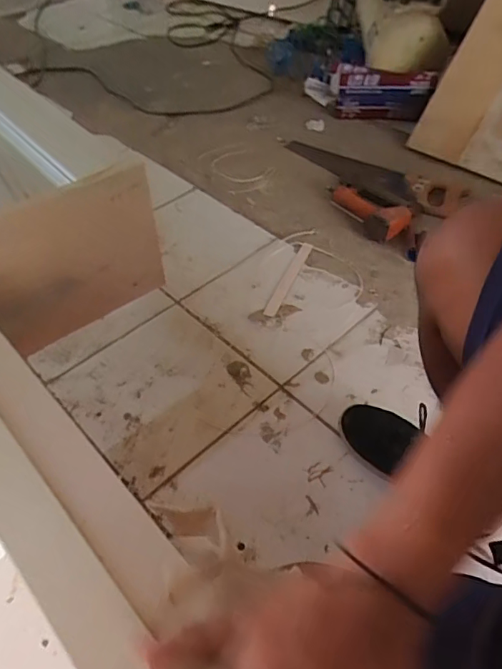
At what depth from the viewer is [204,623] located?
279 millimetres

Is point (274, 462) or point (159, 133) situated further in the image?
point (159, 133)

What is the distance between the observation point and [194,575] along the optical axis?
308 mm

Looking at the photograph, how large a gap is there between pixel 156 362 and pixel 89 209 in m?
0.386

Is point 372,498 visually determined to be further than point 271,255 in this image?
No

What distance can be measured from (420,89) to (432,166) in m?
0.274

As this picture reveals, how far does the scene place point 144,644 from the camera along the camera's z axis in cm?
27.3

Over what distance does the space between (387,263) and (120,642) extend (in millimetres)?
946

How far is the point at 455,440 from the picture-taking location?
0.285m

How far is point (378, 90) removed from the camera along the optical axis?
1.430 m

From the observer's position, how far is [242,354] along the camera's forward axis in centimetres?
93.4

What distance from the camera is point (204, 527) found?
0.405 metres

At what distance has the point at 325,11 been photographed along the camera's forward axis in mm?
2021

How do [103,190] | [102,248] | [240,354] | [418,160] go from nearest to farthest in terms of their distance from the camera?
[103,190] → [102,248] → [240,354] → [418,160]

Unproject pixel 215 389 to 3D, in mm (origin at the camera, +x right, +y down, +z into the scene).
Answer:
(-63, 98, 882)

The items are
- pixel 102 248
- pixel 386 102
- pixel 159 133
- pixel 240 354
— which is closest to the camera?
pixel 102 248

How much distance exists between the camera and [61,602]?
11.66 inches

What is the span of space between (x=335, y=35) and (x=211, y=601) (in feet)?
6.816

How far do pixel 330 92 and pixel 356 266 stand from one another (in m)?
0.718

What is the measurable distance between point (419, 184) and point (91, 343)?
2.839ft

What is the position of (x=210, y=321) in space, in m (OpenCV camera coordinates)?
(-0.082, -0.027, 1.004)

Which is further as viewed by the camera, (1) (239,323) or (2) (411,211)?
(2) (411,211)

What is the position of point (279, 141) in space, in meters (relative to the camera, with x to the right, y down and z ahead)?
(0.085, -0.564, 1.457)
